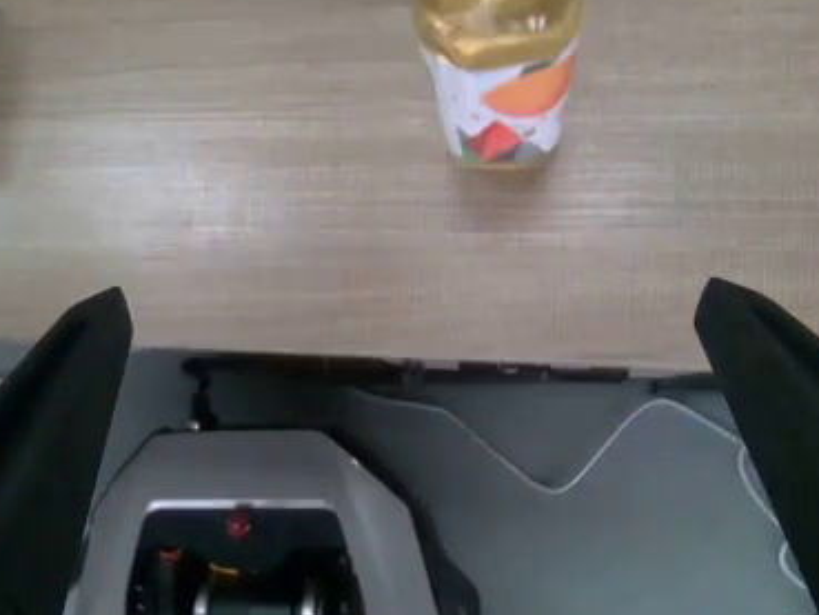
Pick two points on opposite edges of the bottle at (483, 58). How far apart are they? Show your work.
Real size ~ 5.5 cm
Opposite edges: (427, 58), (573, 58)
Apparent size = 573 - 427 = 146 px
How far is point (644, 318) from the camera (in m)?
0.369
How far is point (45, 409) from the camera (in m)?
0.091
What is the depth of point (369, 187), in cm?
39.7
